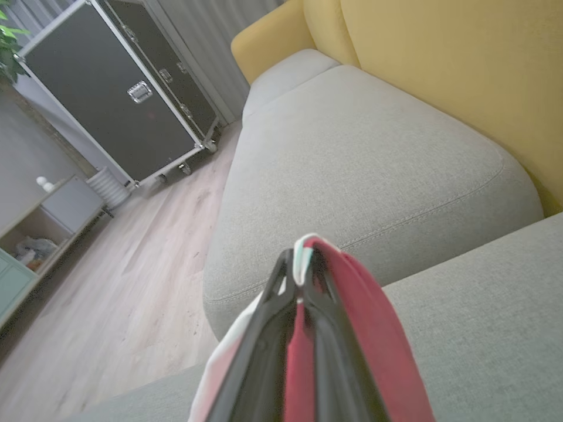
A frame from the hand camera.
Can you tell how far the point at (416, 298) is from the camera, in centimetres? 25.4 centimetres.
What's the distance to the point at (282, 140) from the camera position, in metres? 0.795 metres.
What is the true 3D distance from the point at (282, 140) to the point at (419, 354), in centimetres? 66.7 centimetres.
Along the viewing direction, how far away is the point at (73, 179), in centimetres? 254.3 centimetres.
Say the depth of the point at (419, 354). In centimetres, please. 20.7 centimetres.
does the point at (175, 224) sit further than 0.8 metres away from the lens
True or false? True.
